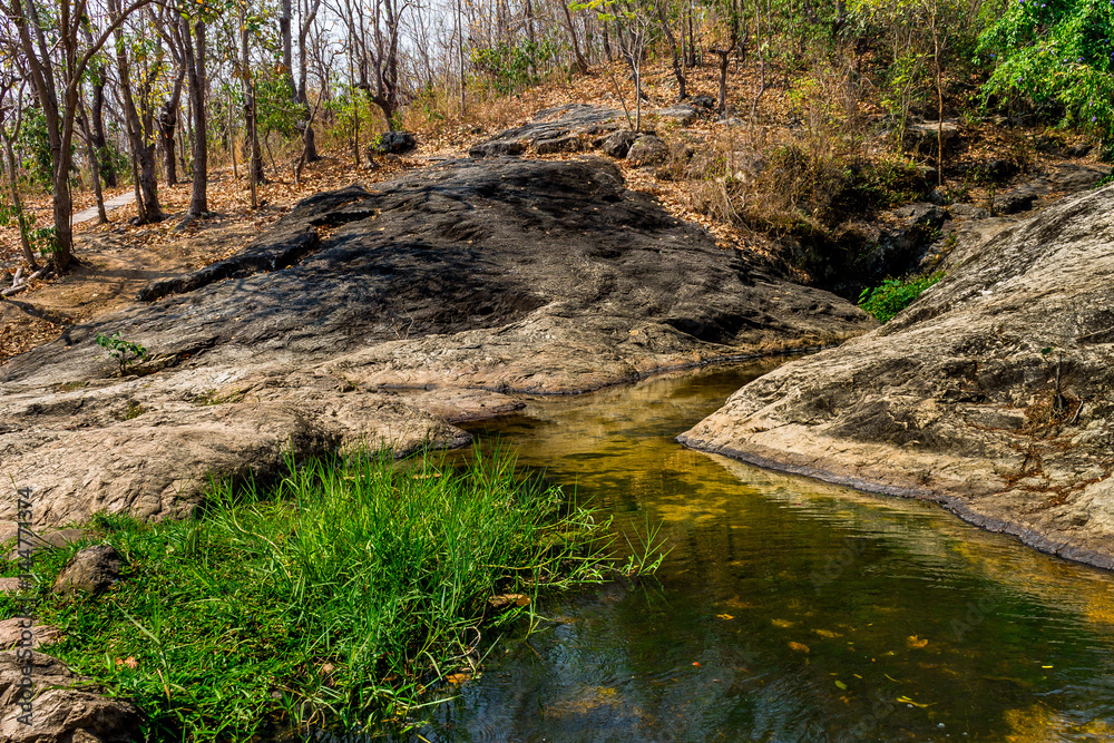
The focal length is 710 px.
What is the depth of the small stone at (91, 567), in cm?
304.3
